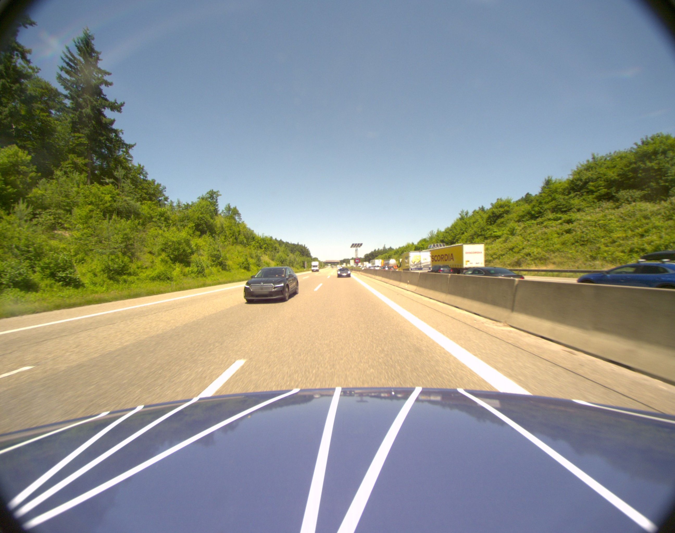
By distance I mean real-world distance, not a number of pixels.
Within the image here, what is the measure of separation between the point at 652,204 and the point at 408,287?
30.5 meters

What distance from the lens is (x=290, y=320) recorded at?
750cm

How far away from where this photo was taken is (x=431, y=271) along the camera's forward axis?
77.3 ft

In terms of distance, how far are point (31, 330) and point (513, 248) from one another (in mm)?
47079

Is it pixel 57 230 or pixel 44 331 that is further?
pixel 57 230

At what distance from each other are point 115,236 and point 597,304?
2946 centimetres

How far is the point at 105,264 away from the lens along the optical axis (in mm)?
16789

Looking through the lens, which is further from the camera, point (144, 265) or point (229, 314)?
point (144, 265)

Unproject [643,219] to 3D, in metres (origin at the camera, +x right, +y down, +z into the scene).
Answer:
(29.75, -4.82, 23.13)

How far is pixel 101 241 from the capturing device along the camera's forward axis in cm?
2019

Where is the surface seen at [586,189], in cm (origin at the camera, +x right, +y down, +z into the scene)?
(3541, -1140, 3384)

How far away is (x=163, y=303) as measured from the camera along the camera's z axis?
12.4 meters

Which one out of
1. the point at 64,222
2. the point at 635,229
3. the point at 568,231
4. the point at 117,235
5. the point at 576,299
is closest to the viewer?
the point at 576,299

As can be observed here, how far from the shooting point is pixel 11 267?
1190cm

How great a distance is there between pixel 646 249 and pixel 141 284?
4163cm

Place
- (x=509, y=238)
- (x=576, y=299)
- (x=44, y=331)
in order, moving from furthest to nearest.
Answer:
(x=509, y=238)
(x=44, y=331)
(x=576, y=299)

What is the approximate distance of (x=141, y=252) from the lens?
69.1ft

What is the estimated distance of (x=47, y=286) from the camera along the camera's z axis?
1327cm

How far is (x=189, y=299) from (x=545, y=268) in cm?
3530

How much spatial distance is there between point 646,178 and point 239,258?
56.2 meters

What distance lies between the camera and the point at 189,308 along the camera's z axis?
1052 cm

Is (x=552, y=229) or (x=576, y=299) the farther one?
(x=552, y=229)

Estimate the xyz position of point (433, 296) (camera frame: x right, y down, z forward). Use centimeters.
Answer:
(412, 119, 1034)
